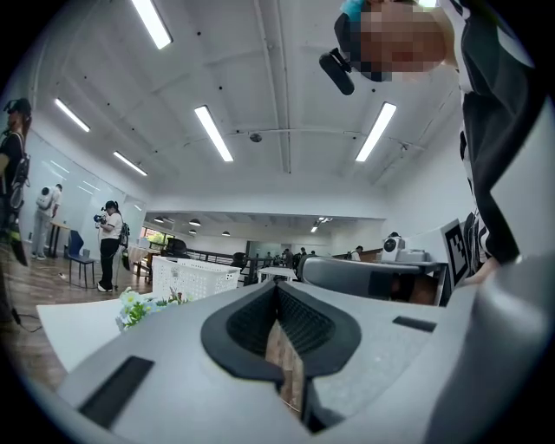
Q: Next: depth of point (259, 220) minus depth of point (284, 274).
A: By about 2.80 metres.
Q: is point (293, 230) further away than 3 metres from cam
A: Yes.
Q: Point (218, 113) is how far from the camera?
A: It's roughly 2.16 metres from the lens.
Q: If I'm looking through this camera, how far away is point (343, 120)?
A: It's about 2.00 metres away.
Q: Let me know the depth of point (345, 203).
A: About 3.22 metres.
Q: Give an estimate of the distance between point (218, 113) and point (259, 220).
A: About 4.19 metres.
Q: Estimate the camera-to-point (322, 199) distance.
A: Depth: 3.33 metres.
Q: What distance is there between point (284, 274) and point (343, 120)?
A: About 3.45 metres, straight-line.
